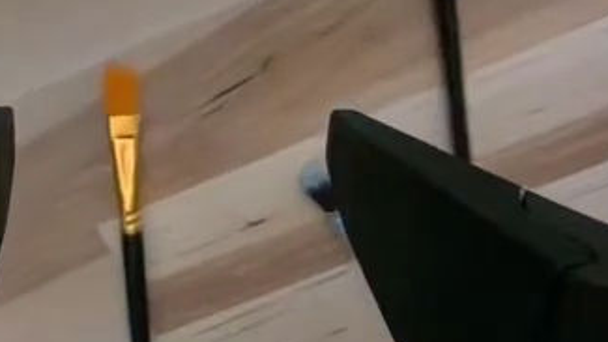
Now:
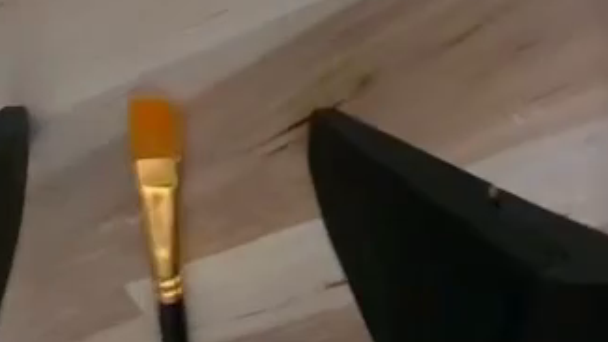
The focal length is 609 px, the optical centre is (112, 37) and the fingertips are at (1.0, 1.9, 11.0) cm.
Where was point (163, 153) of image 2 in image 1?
[129, 112]
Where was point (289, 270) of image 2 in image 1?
[220, 211]
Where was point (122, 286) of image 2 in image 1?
[95, 227]
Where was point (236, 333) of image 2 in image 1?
[182, 268]
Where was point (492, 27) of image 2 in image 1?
[348, 23]
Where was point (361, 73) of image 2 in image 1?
[266, 54]
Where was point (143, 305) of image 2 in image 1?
[110, 243]
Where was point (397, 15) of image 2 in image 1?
[287, 14]
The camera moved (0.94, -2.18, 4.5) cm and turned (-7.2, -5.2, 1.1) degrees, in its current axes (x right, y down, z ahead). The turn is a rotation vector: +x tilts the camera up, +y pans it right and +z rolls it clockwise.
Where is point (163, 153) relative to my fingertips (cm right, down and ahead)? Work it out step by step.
Match in image 1: (129, 112)
Lens distortion: small
With the camera's turn undone = (129, 112) rotated by (7.2, 5.2, -1.1) degrees = (185, 34)
Parallax in y = 34 - 153 = -119 px
Pixels from centre = 34 - 37 = -3 px
Depth = (focal length · move down - pixels from centre · move ahead) / parallax = (609 · (-2.18) - (-3) · 4.5) / (-119) = (-1327.62 - (-13.5)) / (-119) = -1314.12 / (-119) = 11.0 cm
Right of the camera = (x - centre x) · depth / focal length = (163 - 112) · 11.0 / 609 = 0.9 cm
Down from the camera = (y - centre y) · depth / focal length = (153 - 37) · 11.0 / 609 = 2.1 cm
Offset = (right, down, depth) - fingertips = (0.9, 2.1, 11.0) - (1.0, 1.9, 11.0) = (-0.1, 0.2, 0.0) cm
Is that point where the fingertips would close? yes
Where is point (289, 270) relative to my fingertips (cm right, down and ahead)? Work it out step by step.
Match in image 1: (220, 211)
Lens distortion: small
With the camera's turn undone = (220, 211) rotated by (7.2, 5.2, -1.1) degrees = (277, 131)
Parallax in y = 131 - 270 = -139 px
Pixels from centre = 131 - 37 = 94 px
Depth = (focal length · move down - pixels from centre · move ahead) / parallax = (609 · (-2.18) - 94 · 4.5) / (-139) = (-1327.62 - 423) / (-139) = -1750.62 / (-139) = 12.6 cm
Right of the camera = (x - centre x) · depth / focal length = (289 - 112) · 12.6 / 609 = 3.7 cm
Down from the camera = (y - centre y) · depth / focal length = (270 - 37) · 12.6 / 609 = 4.8 cm
Offset = (right, down, depth) - fingertips = (3.7, 4.8, 12.6) - (1.0, 1.9, 11.0) = (2.7, 2.9, 1.6) cm
Is that point where the fingertips would close? no
